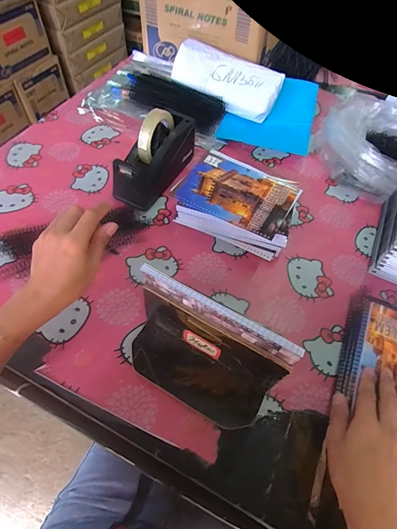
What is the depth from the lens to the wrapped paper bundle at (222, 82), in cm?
78.0
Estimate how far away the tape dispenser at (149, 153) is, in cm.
59.7
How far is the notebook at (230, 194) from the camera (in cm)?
56.3
